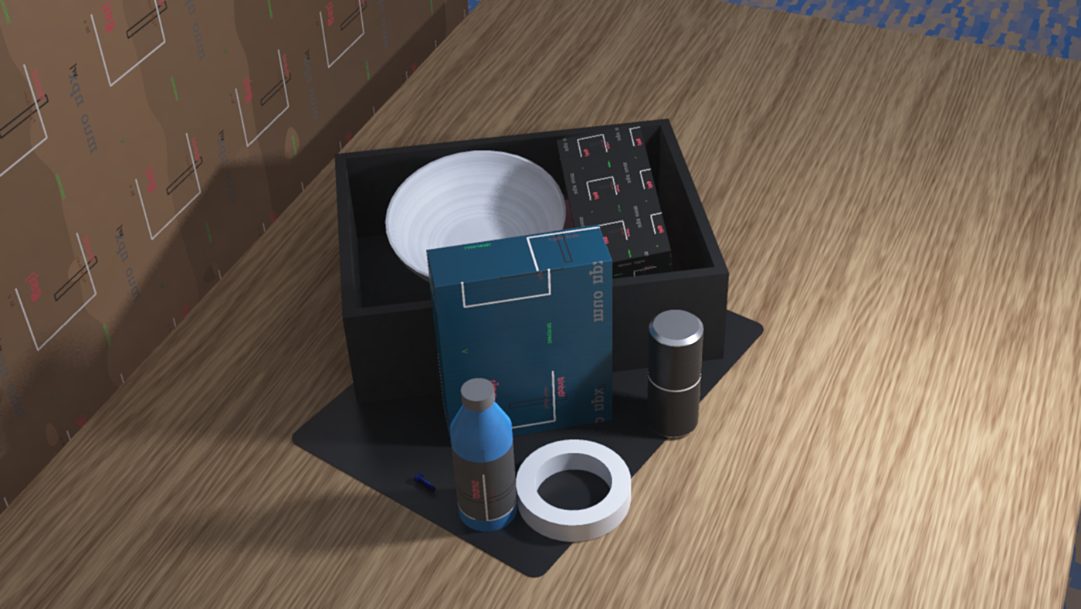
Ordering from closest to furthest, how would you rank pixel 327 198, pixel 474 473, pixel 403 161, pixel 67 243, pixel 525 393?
pixel 474 473 → pixel 525 393 → pixel 67 243 → pixel 403 161 → pixel 327 198

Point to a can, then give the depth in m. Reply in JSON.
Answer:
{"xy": [674, 372], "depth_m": 1.360}

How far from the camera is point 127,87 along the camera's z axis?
5.095 feet

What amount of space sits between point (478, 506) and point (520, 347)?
160mm

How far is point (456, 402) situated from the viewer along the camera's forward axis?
4.547 feet

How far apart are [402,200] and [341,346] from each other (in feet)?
0.581

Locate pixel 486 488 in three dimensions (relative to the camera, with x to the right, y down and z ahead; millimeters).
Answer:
(-51, 172, 1297)

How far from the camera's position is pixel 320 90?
1949mm

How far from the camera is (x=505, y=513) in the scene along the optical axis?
1.330m

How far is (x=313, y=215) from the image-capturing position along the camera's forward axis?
68.62 inches

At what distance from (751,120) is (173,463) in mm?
901

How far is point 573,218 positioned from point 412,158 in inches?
10.15

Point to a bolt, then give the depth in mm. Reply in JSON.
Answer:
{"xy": [424, 482], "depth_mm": 1379}

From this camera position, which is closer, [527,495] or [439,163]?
[527,495]

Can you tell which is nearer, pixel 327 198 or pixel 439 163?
pixel 439 163

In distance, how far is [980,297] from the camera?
157.8 centimetres

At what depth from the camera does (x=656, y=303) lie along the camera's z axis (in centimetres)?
144.8

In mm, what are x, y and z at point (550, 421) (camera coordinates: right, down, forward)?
(10, 121, 1429)

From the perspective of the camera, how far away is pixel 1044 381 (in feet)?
4.823
